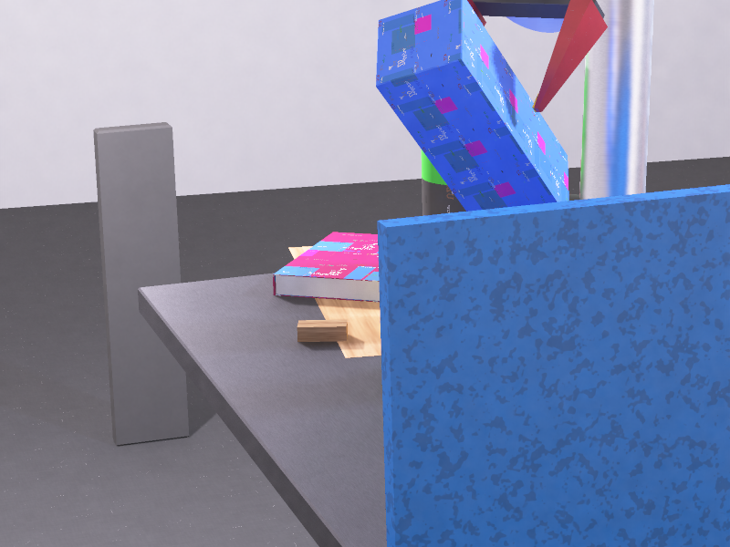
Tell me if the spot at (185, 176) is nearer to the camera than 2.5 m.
No

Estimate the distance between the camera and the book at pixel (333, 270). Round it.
Approximately 2.3 m

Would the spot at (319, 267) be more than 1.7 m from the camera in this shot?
Yes

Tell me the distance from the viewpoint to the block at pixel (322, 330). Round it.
Approximately 2.2 m

